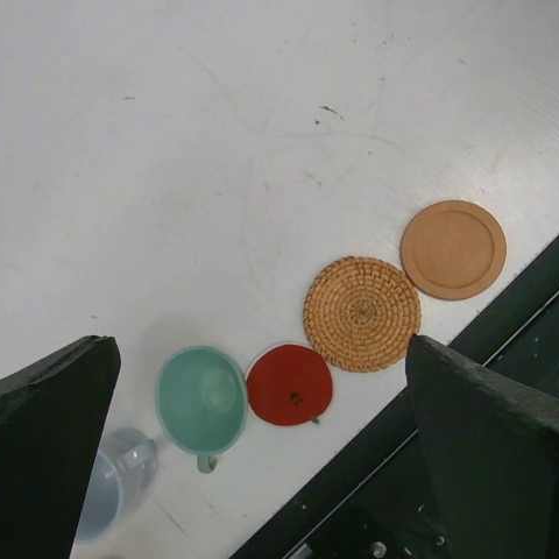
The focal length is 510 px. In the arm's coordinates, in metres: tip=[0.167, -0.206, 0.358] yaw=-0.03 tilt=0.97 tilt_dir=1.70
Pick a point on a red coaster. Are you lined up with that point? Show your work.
Red coaster: at (288, 381)
Where the gripper would land if lowered straight down: (345, 331)
Offset right in the picture: about -0.055 m
Offset up in the picture: about -0.049 m
Picture right, in the arm's axes = (cos(yaw), sin(yaw)) = (cos(-0.03), sin(-0.03)) = (1.000, -0.030)
Picture up, in the arm's axes = (-sin(yaw), cos(yaw)) = (0.030, 1.000)
Move = offset right * picture right + offset up * picture up = -0.055 * (1.000, -0.030) + (-0.049) * (0.030, 1.000) = (-0.056, -0.047) m
Target = tip + move = (0.167, -0.206) + (-0.056, -0.047) = (0.111, -0.253) m
Distance to move = sqrt((-0.056)^2 + (-0.047)^2) = 0.073 m
Lined up (within 0.02 m)? 0.073 >= 0.02, so no
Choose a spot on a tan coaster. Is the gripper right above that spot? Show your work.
Tan coaster: at (360, 303)
Where the gripper would land if lowered straight down: (345, 331)
Offset right in the picture: about 0.015 m
Offset up in the picture: about 0.026 m
Picture right, in the arm's axes = (cos(yaw), sin(yaw)) = (cos(-0.03), sin(-0.03)) = (1.000, -0.030)
Picture up, in the arm's axes = (-sin(yaw), cos(yaw)) = (0.030, 1.000)
Move = offset right * picture right + offset up * picture up = 0.015 * (1.000, -0.030) + 0.026 * (0.030, 1.000) = (0.016, 0.026) m
Target = tip + move = (0.167, -0.206) + (0.016, 0.026) = (0.183, -0.180) m
Distance to move = sqrt(0.016^2 + 0.026^2) = 0.031 m
Lined up (within 0.02 m)? 0.031 >= 0.02, so no
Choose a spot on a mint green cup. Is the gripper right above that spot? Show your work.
Mint green cup: at (203, 408)
Where the gripper would land if lowered straight down: (345, 331)
Offset right in the picture: about -0.139 m
Offset up in the picture: about -0.076 m
Picture right, in the arm's axes = (cos(yaw), sin(yaw)) = (cos(-0.03), sin(-0.03)) = (1.000, -0.030)
Picture up, in the arm's axes = (-sin(yaw), cos(yaw)) = (0.030, 1.000)
Move = offset right * picture right + offset up * picture up = -0.139 * (1.000, -0.030) + (-0.076) * (0.030, 1.000) = (-0.141, -0.072) m
Target = tip + move = (0.167, -0.206) + (-0.141, -0.072) = (0.026, -0.278) m
Distance to move = sqrt((-0.141)^2 + (-0.072)^2) = 0.158 m
Lined up (within 0.02 m)? 0.158 >= 0.02, so no
